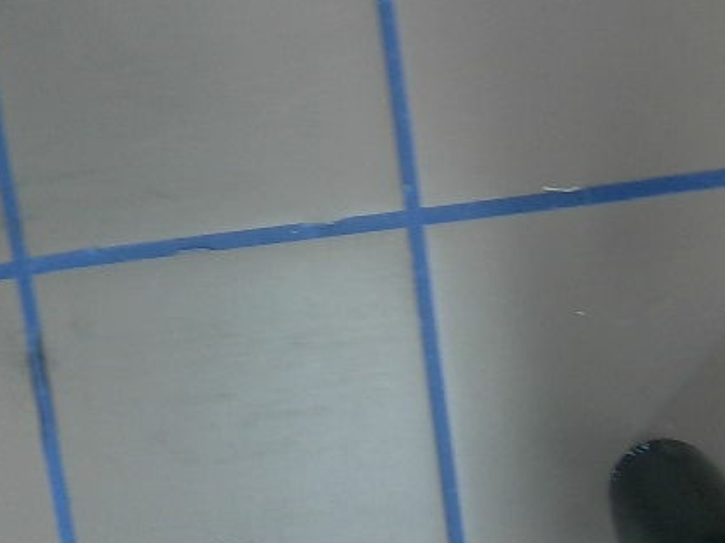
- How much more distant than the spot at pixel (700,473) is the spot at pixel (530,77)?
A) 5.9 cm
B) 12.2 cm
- A
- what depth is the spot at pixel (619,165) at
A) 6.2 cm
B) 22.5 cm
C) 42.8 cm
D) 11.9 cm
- C
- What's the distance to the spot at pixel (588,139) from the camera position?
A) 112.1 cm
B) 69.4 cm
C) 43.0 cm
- C
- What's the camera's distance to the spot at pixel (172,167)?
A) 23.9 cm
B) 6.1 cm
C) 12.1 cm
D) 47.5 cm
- D
